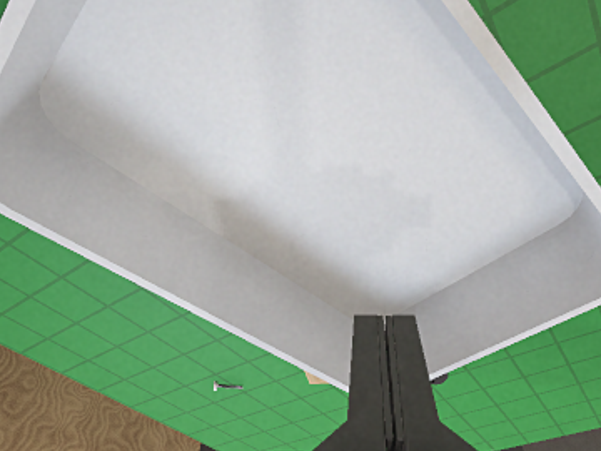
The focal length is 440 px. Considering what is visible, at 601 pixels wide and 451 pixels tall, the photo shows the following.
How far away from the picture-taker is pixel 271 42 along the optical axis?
17.2 centimetres

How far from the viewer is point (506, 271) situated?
0.230 m

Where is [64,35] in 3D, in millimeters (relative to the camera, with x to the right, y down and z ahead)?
(-88, -71, 174)

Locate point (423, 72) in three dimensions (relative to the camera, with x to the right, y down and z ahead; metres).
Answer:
(0.050, -0.062, 0.175)

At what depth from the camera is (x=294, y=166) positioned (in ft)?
0.685

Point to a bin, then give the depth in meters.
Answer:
[286, 137], 0.199 meters

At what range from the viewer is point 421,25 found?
16.4cm

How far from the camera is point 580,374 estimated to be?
1.048 feet

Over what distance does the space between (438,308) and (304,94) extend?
0.149m

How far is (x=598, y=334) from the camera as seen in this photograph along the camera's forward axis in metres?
0.285

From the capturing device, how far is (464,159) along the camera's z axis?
0.200 m

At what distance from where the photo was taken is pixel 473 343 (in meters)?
0.221

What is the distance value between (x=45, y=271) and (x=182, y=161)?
13.0cm
